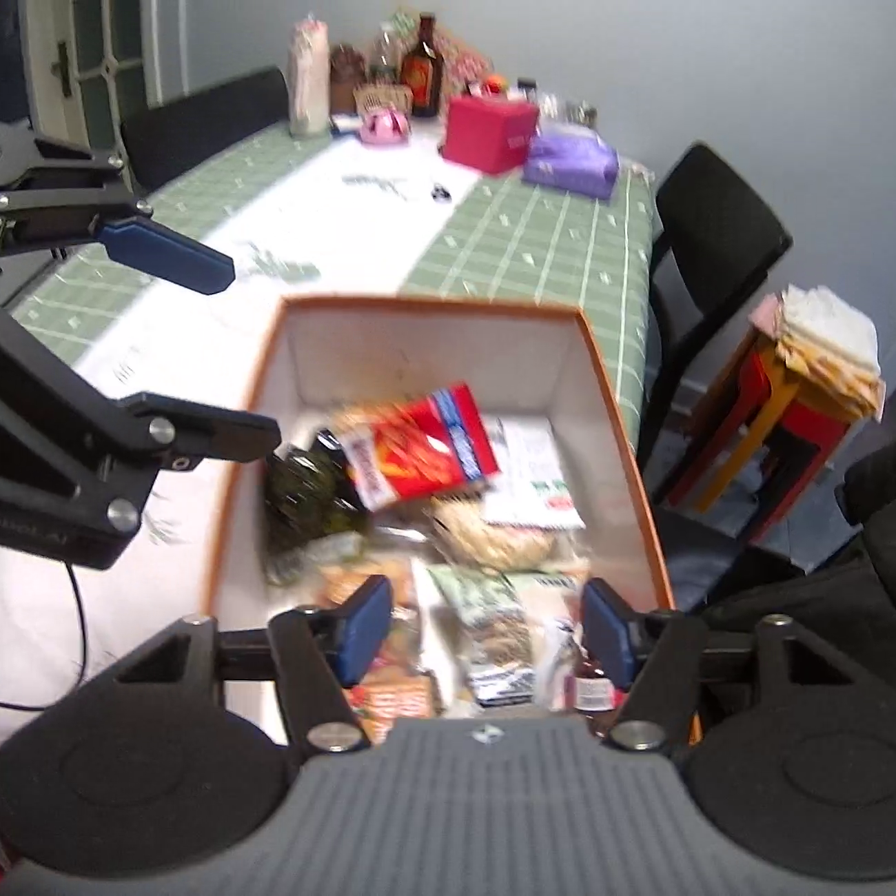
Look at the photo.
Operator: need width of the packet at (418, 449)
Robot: It measures about 0.061 m.
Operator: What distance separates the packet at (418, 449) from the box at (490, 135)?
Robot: It's about 0.642 m.
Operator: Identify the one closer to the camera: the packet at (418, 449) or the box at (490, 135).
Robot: The packet, I think.
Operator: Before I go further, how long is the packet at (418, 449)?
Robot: It measures roughly 0.088 m.
